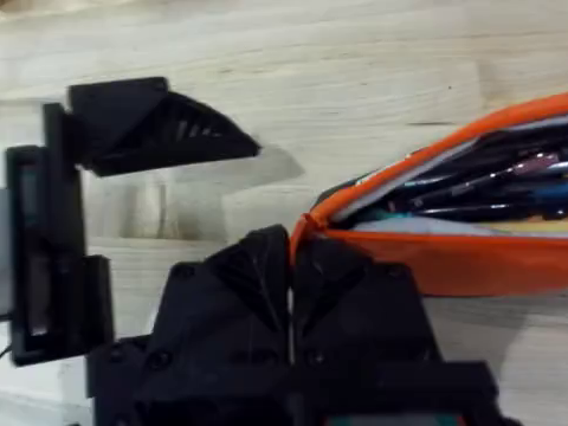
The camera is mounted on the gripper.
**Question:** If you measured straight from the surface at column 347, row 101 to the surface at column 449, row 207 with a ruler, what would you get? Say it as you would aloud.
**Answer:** Thirteen centimetres.

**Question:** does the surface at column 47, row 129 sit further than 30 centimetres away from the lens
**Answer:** No.

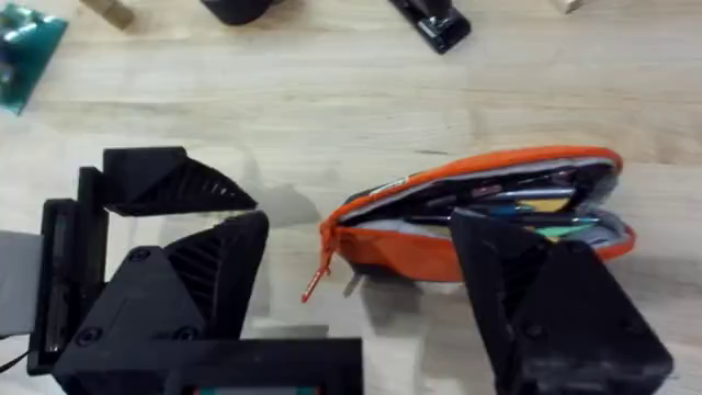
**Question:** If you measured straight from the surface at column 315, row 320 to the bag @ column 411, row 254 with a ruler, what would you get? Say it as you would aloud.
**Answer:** Fourteen centimetres.

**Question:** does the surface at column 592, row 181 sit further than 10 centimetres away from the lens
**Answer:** Yes.

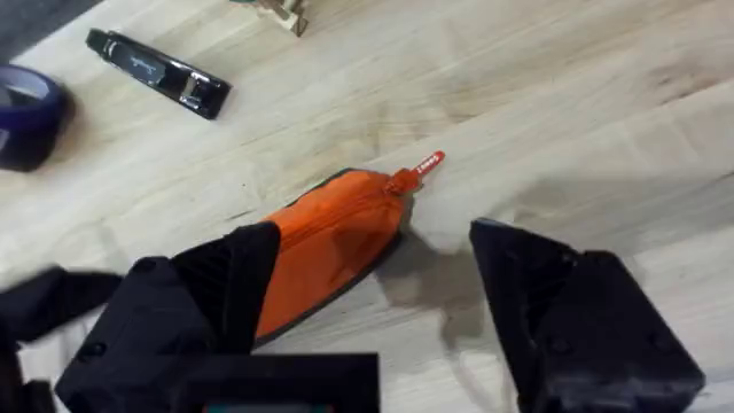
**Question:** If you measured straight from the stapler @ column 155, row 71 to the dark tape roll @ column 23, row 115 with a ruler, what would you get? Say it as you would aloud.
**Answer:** Twenty centimetres.

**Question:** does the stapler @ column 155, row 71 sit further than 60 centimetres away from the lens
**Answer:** No.

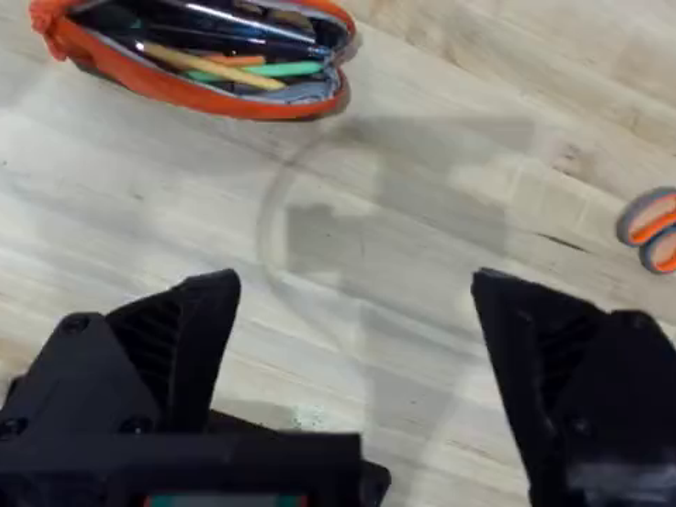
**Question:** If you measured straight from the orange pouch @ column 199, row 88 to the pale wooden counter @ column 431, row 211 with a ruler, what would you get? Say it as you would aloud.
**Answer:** Twenty-two centimetres.

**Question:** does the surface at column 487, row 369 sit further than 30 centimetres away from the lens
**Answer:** Yes.

